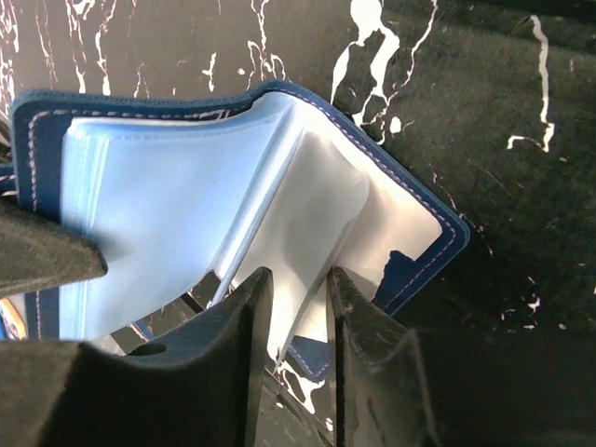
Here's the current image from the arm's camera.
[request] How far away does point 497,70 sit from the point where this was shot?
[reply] about 0.10 m
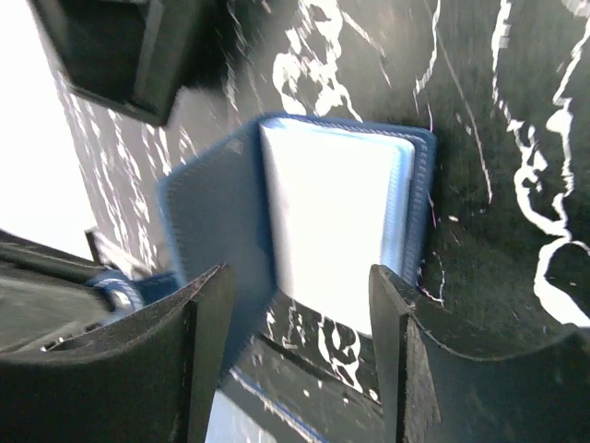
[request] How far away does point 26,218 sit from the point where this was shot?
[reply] about 0.68 m
